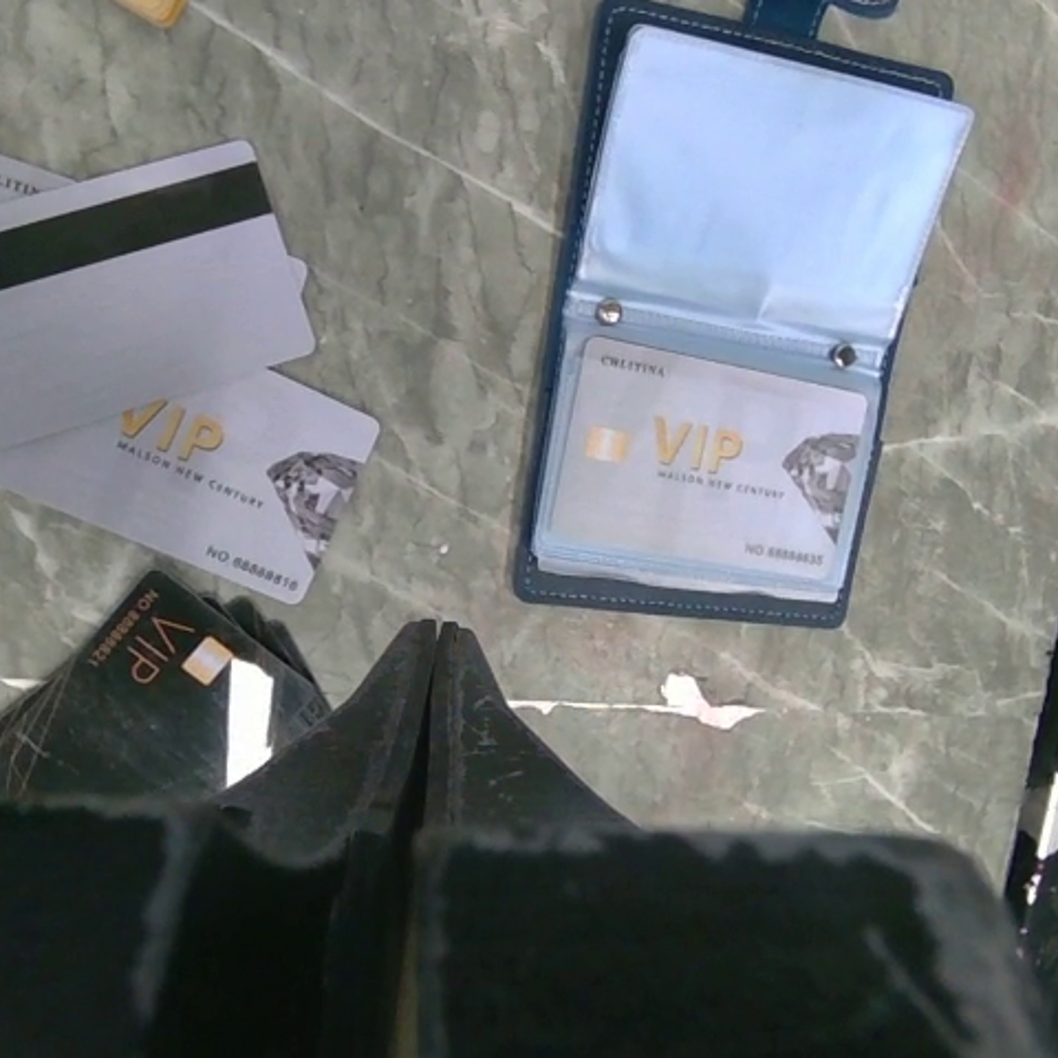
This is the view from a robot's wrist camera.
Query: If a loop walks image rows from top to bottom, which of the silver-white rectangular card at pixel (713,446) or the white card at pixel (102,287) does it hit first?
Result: the white card
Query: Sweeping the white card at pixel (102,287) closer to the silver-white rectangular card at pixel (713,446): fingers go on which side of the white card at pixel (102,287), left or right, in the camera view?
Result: left
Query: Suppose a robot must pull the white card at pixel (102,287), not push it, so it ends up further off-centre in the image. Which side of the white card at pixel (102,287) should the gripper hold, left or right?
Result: left
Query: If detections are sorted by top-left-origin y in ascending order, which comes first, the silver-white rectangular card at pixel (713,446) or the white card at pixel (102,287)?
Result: the white card
